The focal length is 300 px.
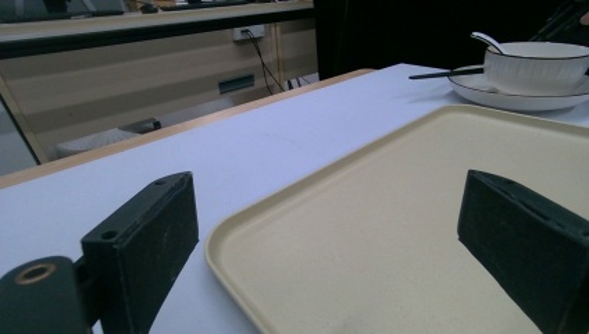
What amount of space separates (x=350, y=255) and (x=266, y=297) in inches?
2.41

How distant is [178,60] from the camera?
1.315m

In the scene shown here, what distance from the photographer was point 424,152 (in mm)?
313

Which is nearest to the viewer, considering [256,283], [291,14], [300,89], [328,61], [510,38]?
[256,283]

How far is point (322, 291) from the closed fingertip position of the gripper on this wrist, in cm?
9.2

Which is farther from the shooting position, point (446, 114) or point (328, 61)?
point (328, 61)

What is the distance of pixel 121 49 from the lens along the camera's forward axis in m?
1.176

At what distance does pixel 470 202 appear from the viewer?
0.300 feet

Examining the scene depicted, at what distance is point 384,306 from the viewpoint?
0.544 feet

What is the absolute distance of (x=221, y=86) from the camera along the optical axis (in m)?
1.474

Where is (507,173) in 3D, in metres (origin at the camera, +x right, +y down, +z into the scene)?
(0.192, 0.005, 0.270)

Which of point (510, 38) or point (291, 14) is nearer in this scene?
point (510, 38)

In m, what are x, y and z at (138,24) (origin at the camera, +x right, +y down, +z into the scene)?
(-0.538, -0.491, 1.028)

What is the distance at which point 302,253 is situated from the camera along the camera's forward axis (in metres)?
0.204

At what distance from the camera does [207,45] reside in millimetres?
1362

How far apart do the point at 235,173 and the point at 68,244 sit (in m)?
0.147

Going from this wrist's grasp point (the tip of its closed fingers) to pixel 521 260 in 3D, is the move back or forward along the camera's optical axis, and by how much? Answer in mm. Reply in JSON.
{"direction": "back", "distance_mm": 40}

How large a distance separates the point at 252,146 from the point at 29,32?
1007 mm

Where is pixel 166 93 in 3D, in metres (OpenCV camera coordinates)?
(-0.573, -0.326, 1.338)

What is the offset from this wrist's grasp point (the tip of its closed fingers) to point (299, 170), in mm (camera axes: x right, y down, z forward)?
(-5, -4, 191)

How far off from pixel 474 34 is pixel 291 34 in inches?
50.45

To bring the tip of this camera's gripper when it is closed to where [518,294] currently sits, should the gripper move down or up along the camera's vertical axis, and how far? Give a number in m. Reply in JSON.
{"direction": "down", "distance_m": 0.024}

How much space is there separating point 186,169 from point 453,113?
33.9 cm

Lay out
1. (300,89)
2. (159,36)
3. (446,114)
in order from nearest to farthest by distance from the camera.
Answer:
1. (446,114)
2. (300,89)
3. (159,36)

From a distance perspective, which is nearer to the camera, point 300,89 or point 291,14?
point 300,89

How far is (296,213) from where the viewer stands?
24.1 cm

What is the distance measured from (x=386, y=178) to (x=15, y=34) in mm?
1178
